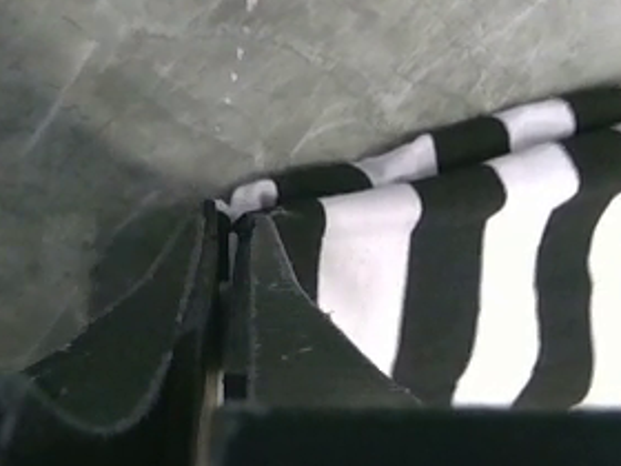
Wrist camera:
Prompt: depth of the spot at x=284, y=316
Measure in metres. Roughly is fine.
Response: 0.10 metres

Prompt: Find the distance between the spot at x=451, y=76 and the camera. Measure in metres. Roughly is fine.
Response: 0.18 metres

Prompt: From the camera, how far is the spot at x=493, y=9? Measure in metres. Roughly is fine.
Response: 0.17 metres

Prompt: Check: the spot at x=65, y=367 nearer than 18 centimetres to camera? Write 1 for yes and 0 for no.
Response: 1

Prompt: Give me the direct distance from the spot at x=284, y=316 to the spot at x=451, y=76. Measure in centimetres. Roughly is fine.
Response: 9 centimetres

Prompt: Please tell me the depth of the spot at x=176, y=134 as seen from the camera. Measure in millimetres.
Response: 147 millimetres

